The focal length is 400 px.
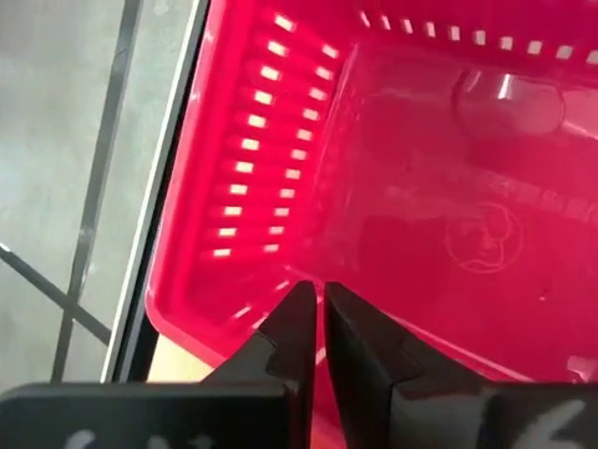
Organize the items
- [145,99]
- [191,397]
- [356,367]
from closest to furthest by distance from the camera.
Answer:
[191,397], [356,367], [145,99]

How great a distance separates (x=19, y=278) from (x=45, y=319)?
228mm

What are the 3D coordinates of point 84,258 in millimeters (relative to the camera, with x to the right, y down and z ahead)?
(-843, 134, 1538)

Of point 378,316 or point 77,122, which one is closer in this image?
point 378,316

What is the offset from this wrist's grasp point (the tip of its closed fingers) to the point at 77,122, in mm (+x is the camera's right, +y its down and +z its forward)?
(-848, -407, 1385)

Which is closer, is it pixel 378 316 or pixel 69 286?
pixel 378 316

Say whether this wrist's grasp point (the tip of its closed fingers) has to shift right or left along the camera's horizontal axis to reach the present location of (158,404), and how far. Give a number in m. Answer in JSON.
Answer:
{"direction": "left", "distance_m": 0.017}

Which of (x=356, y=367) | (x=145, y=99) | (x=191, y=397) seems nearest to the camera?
(x=191, y=397)

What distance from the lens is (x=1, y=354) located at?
5.880ft

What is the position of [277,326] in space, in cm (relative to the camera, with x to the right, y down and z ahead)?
(-0.4, 1.9, 7.6)

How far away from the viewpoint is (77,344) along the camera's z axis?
158.0cm

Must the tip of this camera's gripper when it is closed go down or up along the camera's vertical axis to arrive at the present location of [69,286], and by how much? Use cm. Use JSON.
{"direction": "down", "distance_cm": 22.9}

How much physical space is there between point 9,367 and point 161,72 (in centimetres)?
151.8

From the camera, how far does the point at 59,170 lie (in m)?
1.555

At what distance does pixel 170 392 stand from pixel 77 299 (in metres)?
1.792

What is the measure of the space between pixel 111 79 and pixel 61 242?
67.9cm

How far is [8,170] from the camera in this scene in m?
1.689

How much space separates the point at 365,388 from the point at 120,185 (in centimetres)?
152.4

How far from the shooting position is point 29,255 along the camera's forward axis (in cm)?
166.9

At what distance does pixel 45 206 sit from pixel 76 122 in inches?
15.09

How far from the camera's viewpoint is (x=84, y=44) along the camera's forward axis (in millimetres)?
1456

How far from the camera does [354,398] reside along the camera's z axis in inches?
2.97

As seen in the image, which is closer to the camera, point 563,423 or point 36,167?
point 563,423

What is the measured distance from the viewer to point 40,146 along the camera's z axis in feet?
5.214

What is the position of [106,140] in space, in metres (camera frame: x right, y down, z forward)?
(-0.703, -0.306, 1.439)

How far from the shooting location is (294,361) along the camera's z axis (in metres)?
0.063

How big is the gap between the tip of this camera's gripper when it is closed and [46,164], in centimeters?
181.5
